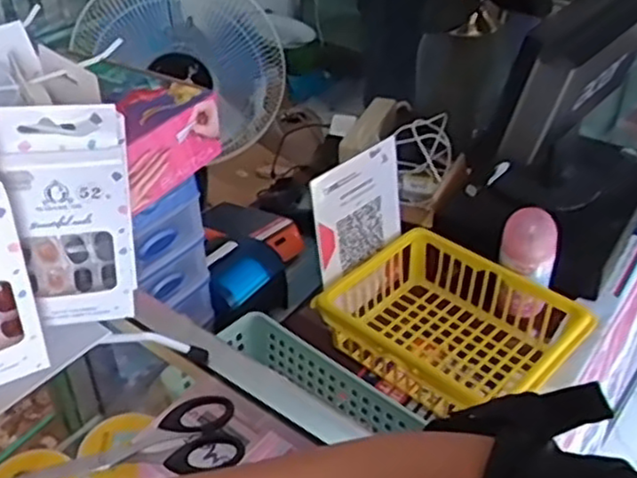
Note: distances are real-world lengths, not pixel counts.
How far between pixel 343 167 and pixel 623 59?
0.38 metres

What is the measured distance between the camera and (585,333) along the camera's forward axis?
775mm

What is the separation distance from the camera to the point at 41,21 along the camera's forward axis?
1.91m

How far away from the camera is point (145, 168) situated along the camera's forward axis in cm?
61.2

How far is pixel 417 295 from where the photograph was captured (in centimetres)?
92.7

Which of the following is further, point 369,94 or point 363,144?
point 369,94

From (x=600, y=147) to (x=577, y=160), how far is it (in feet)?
0.30

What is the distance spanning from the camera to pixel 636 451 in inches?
62.00

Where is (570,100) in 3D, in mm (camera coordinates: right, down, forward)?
(301, -165, 850)

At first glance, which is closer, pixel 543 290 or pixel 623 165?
pixel 543 290

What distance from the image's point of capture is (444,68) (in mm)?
1086

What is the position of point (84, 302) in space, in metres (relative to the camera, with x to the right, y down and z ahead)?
(-0.137, 0.037, 0.417)

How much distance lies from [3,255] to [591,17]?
2.552 ft

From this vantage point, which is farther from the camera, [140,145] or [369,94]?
[369,94]

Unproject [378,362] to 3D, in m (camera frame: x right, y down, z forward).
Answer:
(0.069, 0.140, 0.808)

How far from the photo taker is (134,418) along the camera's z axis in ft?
2.22

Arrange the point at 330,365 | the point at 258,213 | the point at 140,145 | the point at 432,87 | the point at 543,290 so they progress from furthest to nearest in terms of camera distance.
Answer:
the point at 432,87 → the point at 258,213 → the point at 543,290 → the point at 330,365 → the point at 140,145

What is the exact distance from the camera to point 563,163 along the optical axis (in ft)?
3.18

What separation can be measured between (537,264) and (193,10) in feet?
3.07

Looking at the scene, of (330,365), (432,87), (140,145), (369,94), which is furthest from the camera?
(369,94)

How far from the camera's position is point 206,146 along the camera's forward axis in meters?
0.68

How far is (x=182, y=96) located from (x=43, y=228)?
1.019ft

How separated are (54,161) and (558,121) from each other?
69.2 centimetres
